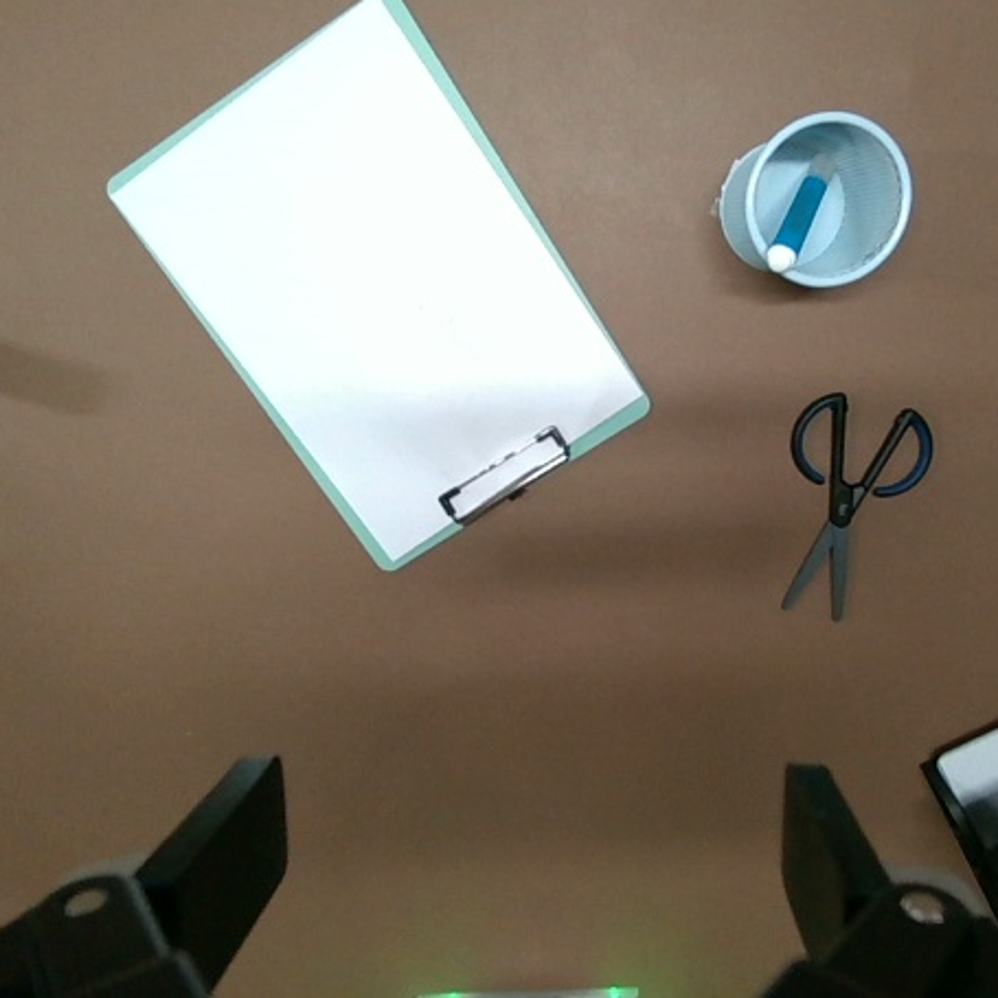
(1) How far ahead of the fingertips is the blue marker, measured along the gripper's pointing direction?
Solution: ~33.4 cm
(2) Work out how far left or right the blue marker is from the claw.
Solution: 13.0 cm to the right
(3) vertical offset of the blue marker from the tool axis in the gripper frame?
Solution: 17.3 cm up
